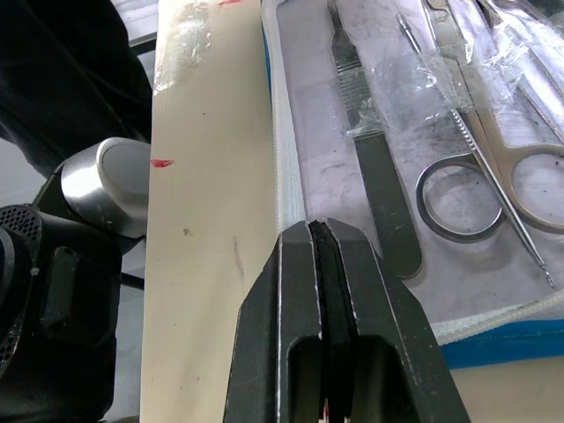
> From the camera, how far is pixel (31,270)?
19.5 centimeters
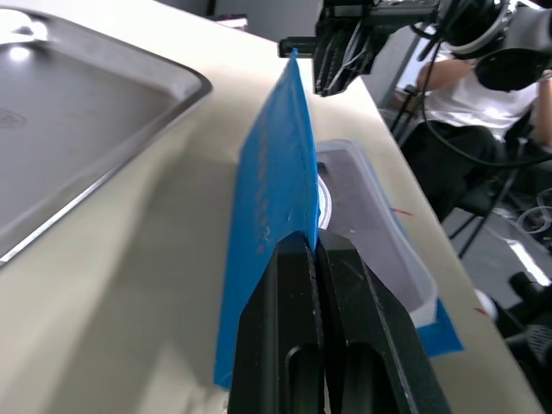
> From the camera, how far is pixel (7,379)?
11.7 centimeters
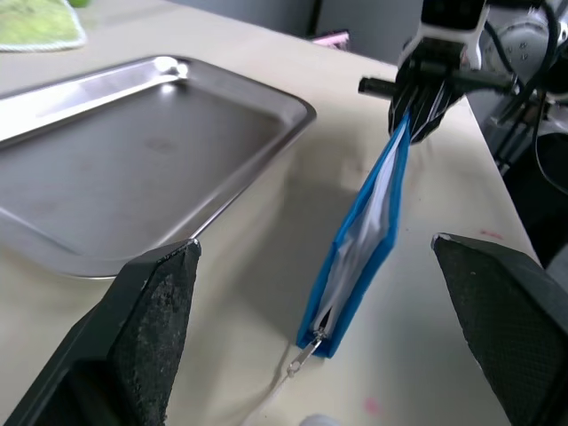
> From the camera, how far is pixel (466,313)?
8.6 centimeters
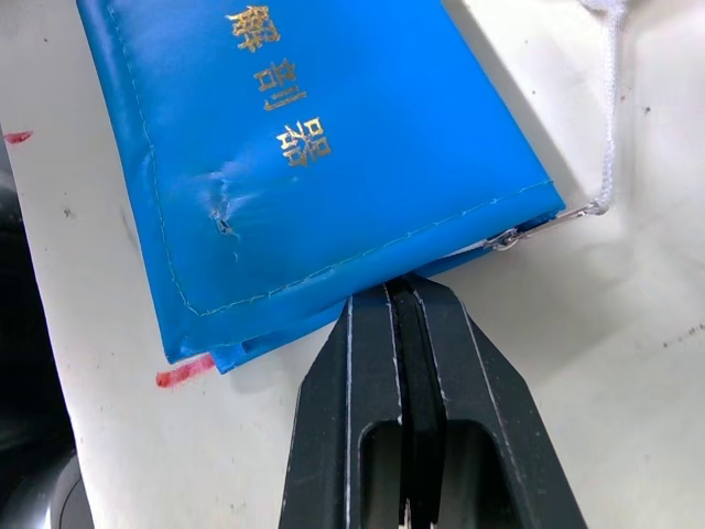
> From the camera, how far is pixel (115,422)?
11.1 centimeters
